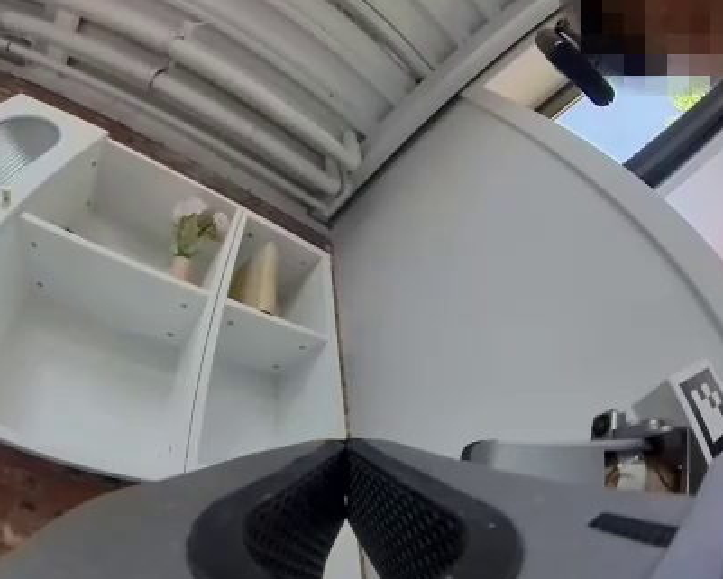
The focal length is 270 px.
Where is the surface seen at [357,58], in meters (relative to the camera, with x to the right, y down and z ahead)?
(-0.003, -1.255, 1.231)

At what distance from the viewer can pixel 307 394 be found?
62.7 centimetres

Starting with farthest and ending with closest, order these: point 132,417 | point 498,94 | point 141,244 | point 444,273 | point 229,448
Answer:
point 498,94 > point 444,273 > point 141,244 > point 229,448 > point 132,417

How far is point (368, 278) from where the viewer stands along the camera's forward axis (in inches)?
48.76

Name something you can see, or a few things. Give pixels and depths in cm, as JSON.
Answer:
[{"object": "small plant", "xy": [192, 235], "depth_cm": 57.0}, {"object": "cream cylinder", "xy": [255, 275], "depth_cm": 64.3}, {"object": "shelf", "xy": [109, 327], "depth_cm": 47.9}]

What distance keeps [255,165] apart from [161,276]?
1010 millimetres

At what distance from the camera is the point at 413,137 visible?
4.735 feet

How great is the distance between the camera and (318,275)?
2.723ft

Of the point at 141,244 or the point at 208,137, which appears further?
the point at 208,137

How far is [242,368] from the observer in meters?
0.69

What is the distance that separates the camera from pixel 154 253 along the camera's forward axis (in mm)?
662

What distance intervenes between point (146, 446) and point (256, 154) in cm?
126.7

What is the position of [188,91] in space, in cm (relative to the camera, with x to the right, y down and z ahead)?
(-71.7, -85.4, 88.1)

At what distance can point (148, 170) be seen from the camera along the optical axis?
1.793 ft

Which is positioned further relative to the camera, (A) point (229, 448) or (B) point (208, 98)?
(B) point (208, 98)

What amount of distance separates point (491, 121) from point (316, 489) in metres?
1.39

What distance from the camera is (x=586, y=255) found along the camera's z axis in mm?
606

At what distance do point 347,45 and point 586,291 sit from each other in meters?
1.56
